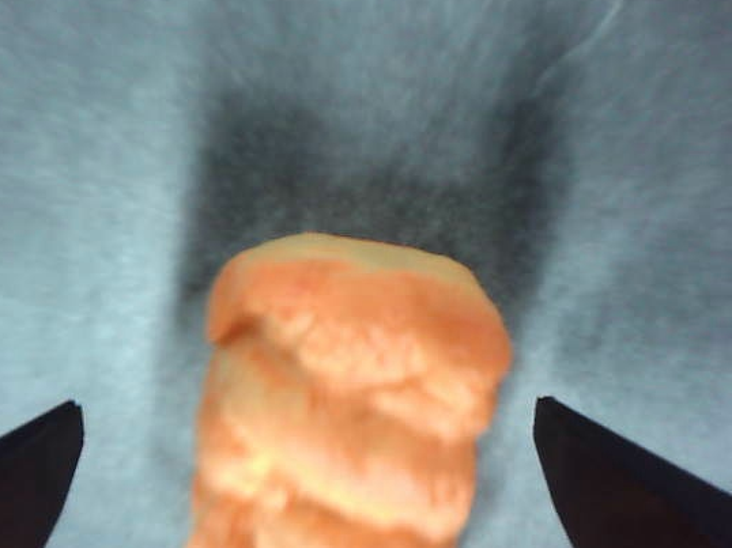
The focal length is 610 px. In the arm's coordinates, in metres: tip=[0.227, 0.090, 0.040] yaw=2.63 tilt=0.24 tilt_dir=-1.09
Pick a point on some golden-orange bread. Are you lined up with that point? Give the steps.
Golden-orange bread: at (351, 423)
Where the gripper would land: (312, 418)
Error right in the image: about 0.009 m
Error up in the image: about 0.007 m
Image right, in the arm's axes = (cos(yaw), sin(yaw)) = (cos(2.63), sin(2.63)) = (-0.872, 0.490)
Image up, in the arm's axes = (-sin(yaw), cos(yaw)) = (-0.490, -0.872)
Move = error right * image right + error up * image up = 0.009 * (-0.872, 0.490) + 0.007 * (-0.490, -0.872) = (-0.011, -0.002) m
Goal = tip + move = (0.227, 0.090) + (-0.011, -0.002) = (0.216, 0.088) m
Length of the move = sqrt((-0.011)^2 + (-0.002)^2) = 0.011 m
Lined up (within 0.02 m)? 0.011 < 0.02, so yes
